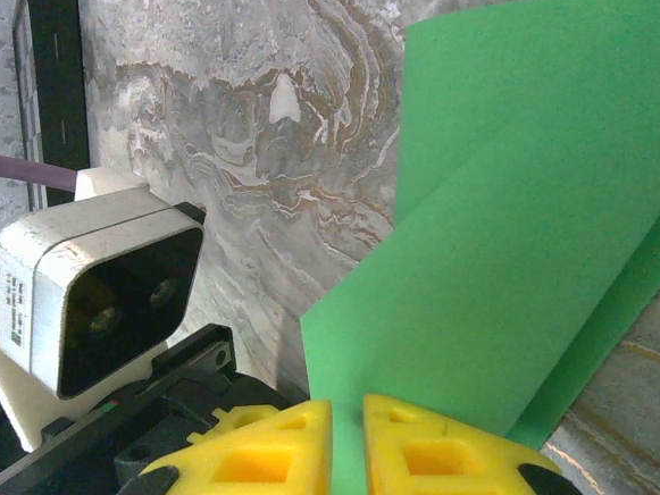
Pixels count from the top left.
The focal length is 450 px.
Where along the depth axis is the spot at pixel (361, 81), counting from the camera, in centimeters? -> Approximately 13.0 centimeters.
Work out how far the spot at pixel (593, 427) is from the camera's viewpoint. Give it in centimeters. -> Approximately 8.5 centimeters.
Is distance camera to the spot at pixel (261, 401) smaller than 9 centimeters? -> Nope.
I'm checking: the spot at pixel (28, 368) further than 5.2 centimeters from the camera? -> Yep.
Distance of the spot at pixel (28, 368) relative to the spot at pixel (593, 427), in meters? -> Approximately 0.125 meters.
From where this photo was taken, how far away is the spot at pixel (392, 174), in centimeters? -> Approximately 12.3 centimeters.
